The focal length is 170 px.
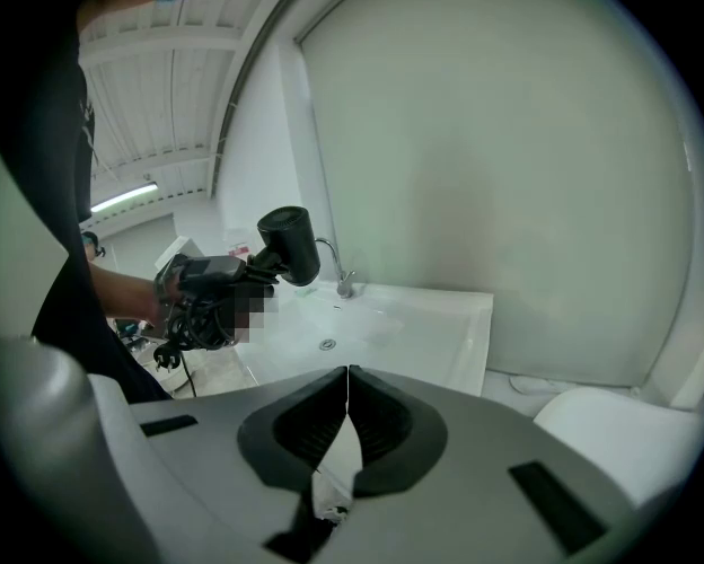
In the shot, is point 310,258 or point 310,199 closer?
point 310,258

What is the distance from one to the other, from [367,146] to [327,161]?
26.0 centimetres

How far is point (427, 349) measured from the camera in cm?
36.1

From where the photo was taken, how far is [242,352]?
39.3cm

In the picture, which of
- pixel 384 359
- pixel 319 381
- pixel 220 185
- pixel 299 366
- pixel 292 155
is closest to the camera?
pixel 319 381

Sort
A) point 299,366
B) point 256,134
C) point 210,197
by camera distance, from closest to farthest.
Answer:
point 299,366, point 256,134, point 210,197

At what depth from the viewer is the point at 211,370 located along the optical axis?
1400 millimetres

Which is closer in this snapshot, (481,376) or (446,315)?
(481,376)

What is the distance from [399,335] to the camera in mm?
437

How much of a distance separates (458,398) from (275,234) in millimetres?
229

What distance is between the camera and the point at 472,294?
430 millimetres

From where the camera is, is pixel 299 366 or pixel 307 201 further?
pixel 307 201

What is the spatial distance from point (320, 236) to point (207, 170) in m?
3.522

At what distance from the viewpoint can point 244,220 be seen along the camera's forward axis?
1.573 metres

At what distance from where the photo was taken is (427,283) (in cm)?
63.8

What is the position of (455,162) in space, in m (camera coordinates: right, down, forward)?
(0.324, -0.373, 0.422)

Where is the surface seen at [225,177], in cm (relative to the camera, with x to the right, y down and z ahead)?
(-181.2, -148.6, 187.2)

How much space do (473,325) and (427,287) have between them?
0.294m

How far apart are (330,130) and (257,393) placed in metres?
1.022

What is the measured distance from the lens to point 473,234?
1.535 ft

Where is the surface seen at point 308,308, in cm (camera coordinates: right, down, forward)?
(-20.1, 12.3, 77.2)

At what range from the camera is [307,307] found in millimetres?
778

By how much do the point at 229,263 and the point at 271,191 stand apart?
105.2 centimetres
